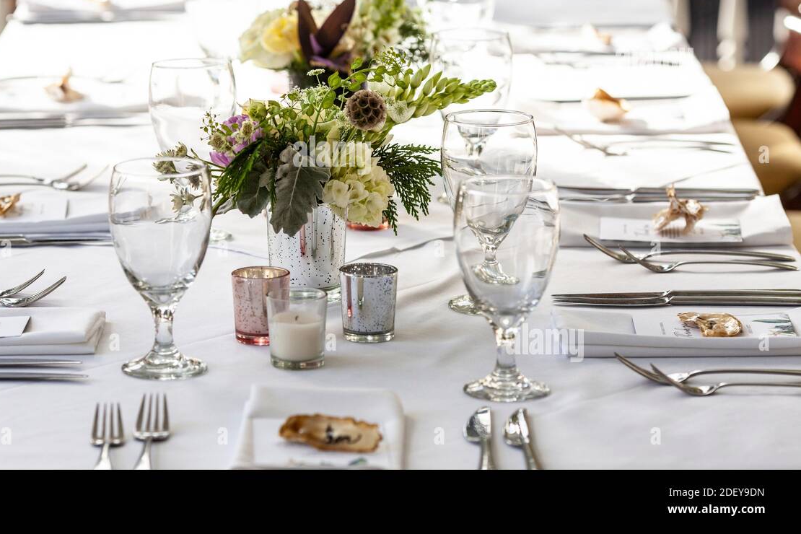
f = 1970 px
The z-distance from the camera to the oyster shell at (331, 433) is 56 inches.
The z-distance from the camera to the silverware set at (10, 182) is 77 inches.
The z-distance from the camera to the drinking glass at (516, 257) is 59 inches.
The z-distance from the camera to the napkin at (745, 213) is 73 inches.
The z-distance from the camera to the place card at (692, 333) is 63 inches.
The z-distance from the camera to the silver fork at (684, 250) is 71 inches.
